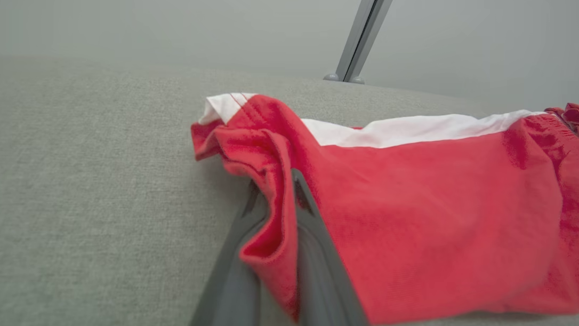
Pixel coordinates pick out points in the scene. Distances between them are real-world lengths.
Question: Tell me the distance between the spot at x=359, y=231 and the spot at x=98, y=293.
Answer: They're about 12.8 centimetres apart.

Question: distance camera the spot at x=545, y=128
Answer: Somewhere near 21.1 centimetres.

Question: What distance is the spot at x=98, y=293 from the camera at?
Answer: I'd estimate 11.6 centimetres.

